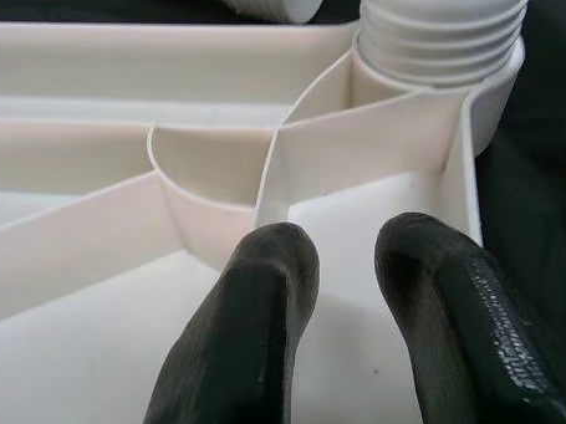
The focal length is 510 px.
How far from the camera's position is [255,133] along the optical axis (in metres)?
0.16

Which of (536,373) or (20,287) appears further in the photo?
(20,287)

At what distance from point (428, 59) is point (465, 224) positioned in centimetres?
5.1

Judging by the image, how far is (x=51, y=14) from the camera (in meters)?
0.27

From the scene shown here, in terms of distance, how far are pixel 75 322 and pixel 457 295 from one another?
0.13 metres

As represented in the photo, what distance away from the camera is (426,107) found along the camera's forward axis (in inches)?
6.18

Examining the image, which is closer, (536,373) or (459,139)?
(536,373)

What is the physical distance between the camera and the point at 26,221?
5.86 inches

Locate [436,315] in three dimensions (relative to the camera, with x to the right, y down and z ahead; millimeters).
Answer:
(21, 14, 69)

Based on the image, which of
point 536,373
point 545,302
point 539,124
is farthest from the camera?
point 539,124

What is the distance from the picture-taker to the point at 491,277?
0.07 metres

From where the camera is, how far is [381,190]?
0.18 m

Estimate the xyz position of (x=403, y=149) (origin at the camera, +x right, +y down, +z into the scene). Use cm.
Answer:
(4.1, -2.2, 16.9)

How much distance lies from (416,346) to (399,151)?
10.0 centimetres

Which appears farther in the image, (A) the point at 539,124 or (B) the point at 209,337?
(A) the point at 539,124

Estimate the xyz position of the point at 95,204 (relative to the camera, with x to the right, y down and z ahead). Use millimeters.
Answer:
(-55, -3, 152)

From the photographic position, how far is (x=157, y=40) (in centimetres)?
19.6

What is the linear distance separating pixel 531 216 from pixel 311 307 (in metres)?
0.10

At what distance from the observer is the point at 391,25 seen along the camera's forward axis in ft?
0.49

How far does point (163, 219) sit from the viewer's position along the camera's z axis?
0.16 metres

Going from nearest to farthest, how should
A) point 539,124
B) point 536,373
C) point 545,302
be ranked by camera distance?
point 536,373
point 545,302
point 539,124

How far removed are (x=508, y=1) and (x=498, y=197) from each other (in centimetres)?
6.0

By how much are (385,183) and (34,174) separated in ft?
0.41
